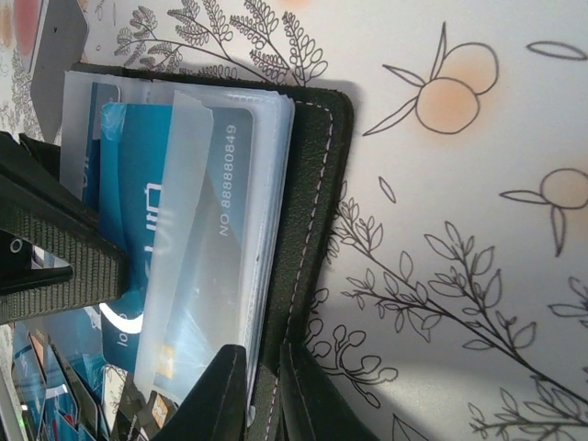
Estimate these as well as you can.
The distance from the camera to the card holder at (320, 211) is 85 millimetres.
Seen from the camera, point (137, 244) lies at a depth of 118 millimetres.
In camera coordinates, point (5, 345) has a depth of 342 millimetres.
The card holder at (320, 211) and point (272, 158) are 16 millimetres apart.
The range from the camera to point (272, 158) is 87 millimetres.
